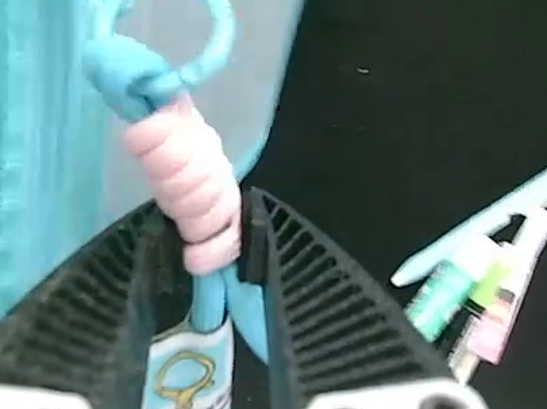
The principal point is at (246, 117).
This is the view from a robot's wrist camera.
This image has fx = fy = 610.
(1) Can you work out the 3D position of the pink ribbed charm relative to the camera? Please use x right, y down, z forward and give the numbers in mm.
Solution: -13, 5, 113
